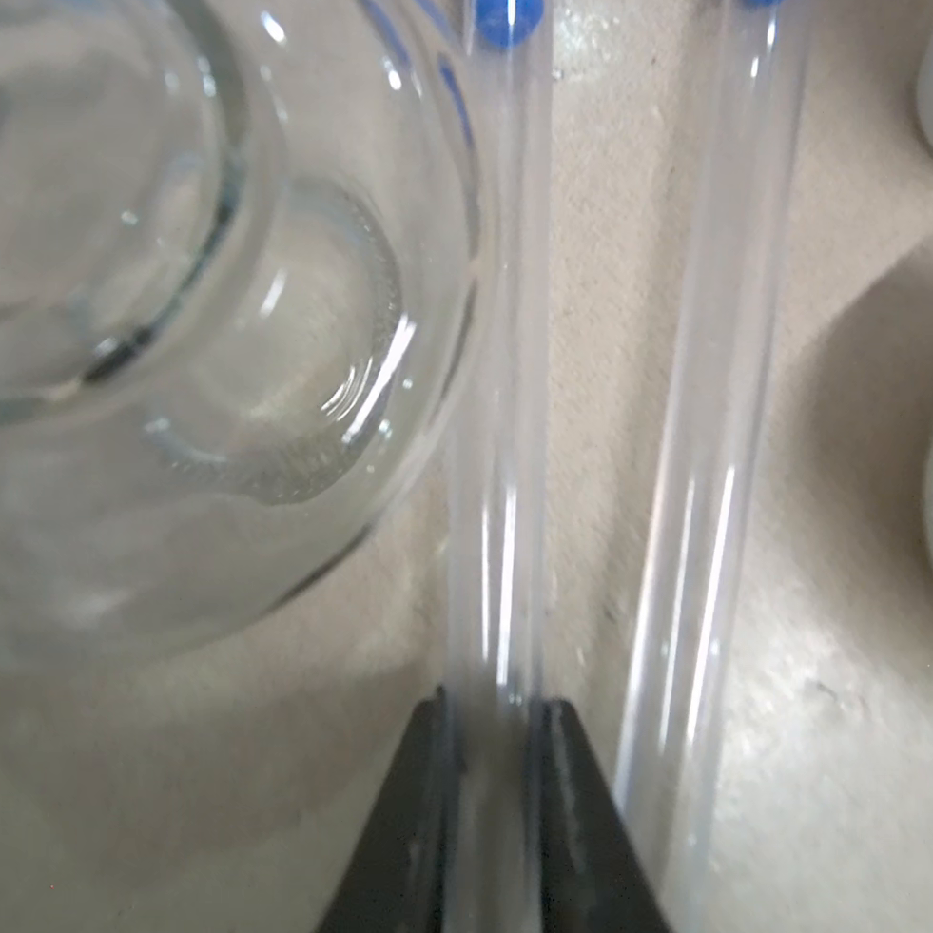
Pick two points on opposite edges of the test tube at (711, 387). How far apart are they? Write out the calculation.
Physical size ≈ 1.6 cm
Edges: (671, 382), (765, 394)
Size in the image = √((765 - 671)² + (394 - 382)²) = 95 px
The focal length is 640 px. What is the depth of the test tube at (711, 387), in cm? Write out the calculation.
Depth = focal length · physical size / size in the image = 640 · 1.6 / 95 = 10.8 cm
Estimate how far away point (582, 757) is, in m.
0.079
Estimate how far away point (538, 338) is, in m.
0.107
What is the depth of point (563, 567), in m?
0.102
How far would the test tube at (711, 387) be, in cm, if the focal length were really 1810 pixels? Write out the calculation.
Depth = focal length · physical size / size in the image = 1810 · 1.6 / 95 = 30.5 cm
